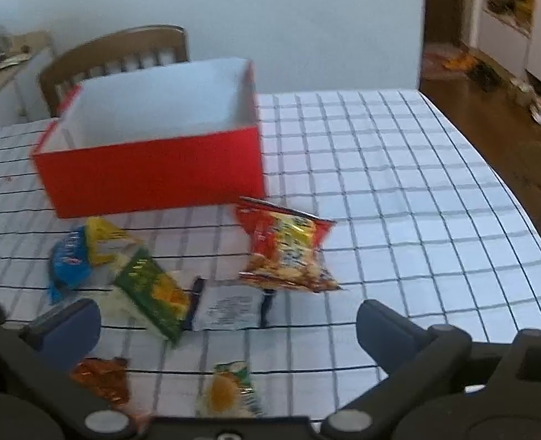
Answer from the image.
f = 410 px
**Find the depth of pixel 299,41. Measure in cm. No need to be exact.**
129 cm

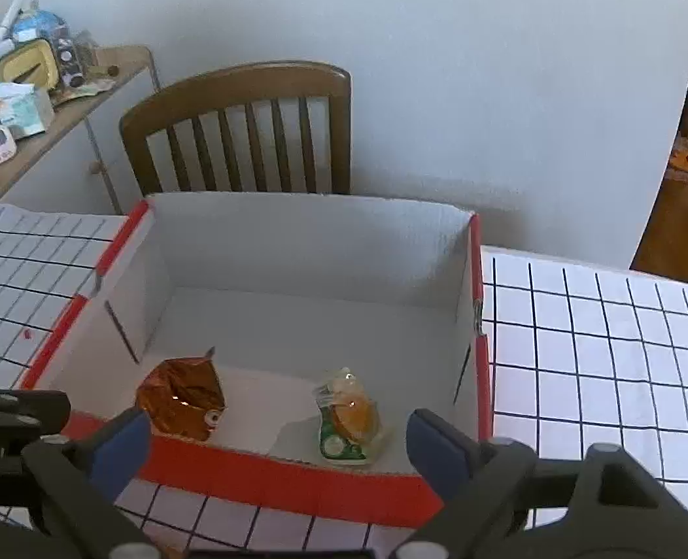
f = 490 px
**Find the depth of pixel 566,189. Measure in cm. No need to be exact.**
113 cm

